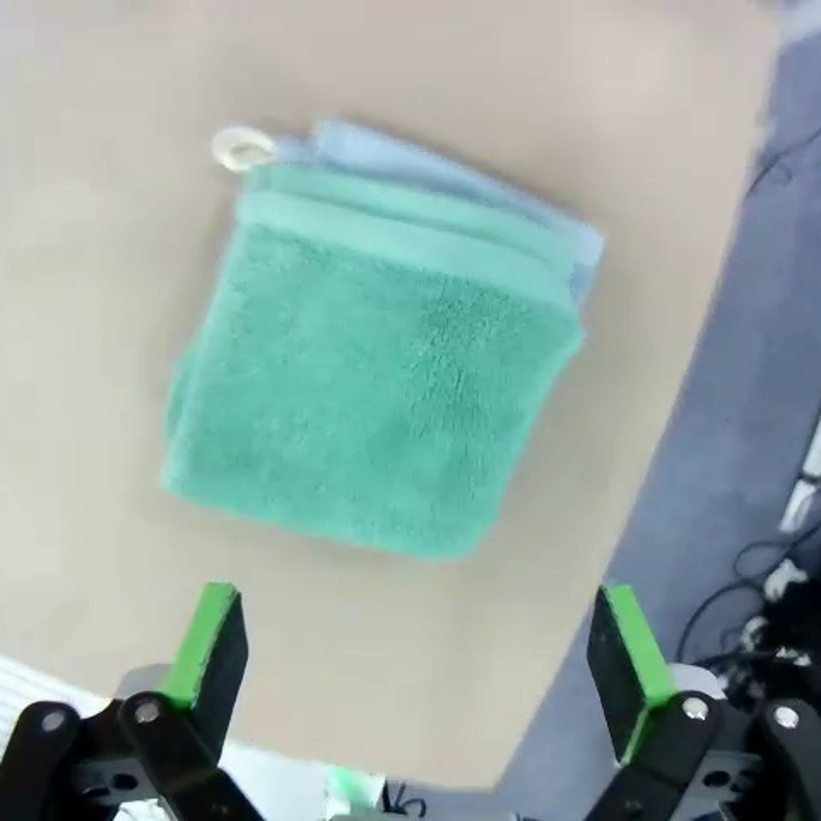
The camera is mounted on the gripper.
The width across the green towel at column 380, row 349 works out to 0.159 m.
